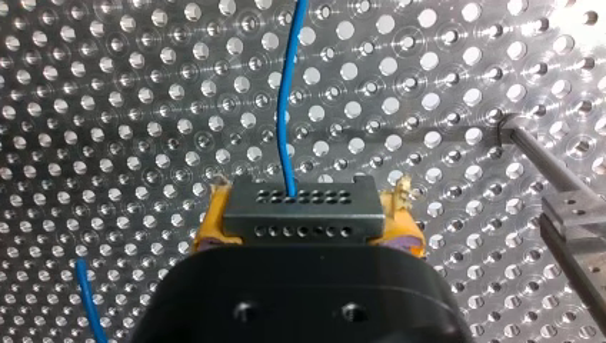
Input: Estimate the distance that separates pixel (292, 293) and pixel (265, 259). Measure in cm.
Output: 1.1
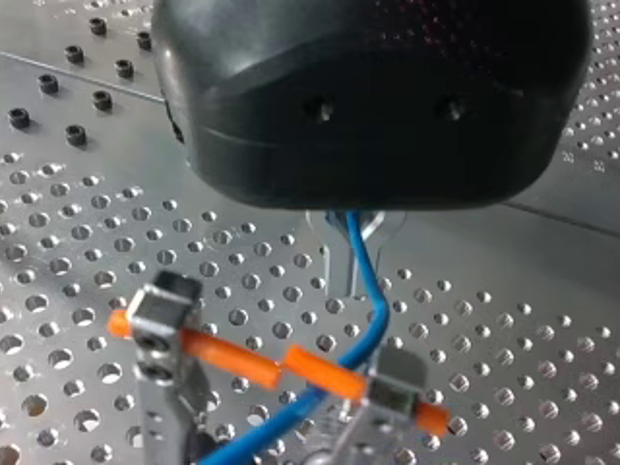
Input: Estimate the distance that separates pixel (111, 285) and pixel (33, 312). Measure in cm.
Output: 3.2
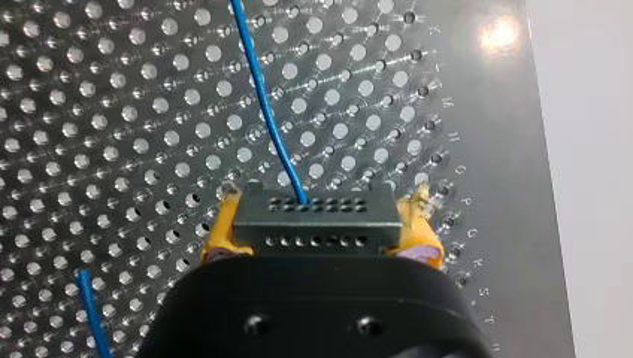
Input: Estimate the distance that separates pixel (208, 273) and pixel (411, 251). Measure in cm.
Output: 5.6
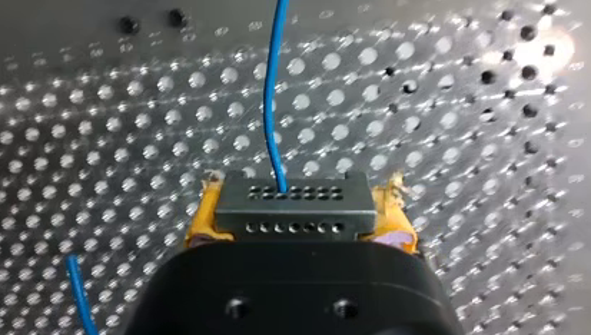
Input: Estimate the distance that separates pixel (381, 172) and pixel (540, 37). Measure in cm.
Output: 10.6
